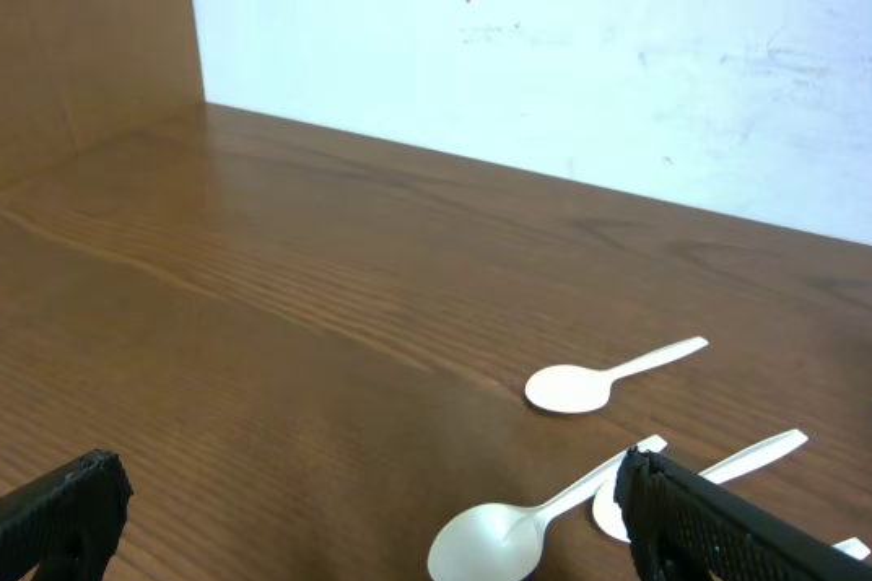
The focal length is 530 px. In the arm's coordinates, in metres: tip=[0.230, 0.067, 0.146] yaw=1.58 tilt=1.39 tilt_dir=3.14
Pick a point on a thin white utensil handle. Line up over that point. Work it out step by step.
Thin white utensil handle: at (781, 445)
Spot straight below the gripper: below the image
Offset right in the image ~ 0.250 m
Offset up in the image ~ 0.136 m
Image right, in the arm's axes = (cos(yaw), sin(yaw)) = (cos(1.58), sin(1.58)) = (-0.009, 1.000)
Image up, in the arm's axes = (-sin(yaw), cos(yaw)) = (-1.000, -0.009)
Move = offset right * image right + offset up * image up = 0.250 * (-0.009, 1.000) + 0.136 * (-1.000, -0.009) = (-0.138, 0.249) m
New position = tip + move = (0.230, 0.067) + (-0.138, 0.249) = (0.092, 0.316) m
Length of the move = sqrt((-0.138)**2 + 0.249**2) = 0.285 m
Already lined up (within 0.02 m)? 0.285 >= 0.02, so no
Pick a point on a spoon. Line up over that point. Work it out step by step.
Spoon: at (485, 550)
Spot straight below the gripper: below the image
Offset right in the image ~ 0.063 m
Offset up in the image ~ 0.064 m
Image right, in the arm's axes = (cos(yaw), sin(yaw)) = (cos(1.58), sin(1.58)) = (-0.009, 1.000)
Image up, in the arm's axes = (-sin(yaw), cos(yaw)) = (-1.000, -0.009)
Move = offset right * image right + offset up * image up = 0.063 * (-0.009, 1.000) + 0.064 * (-1.000, -0.009) = (-0.065, 0.062) m
New position = tip + move = (0.230, 0.067) + (-0.065, 0.062) = (0.165, 0.129) m
Length of the move = sqrt((-0.065)**2 + 0.062**2) = 0.090 m
Already lined up (within 0.02 m)? 0.090 >= 0.02, so no
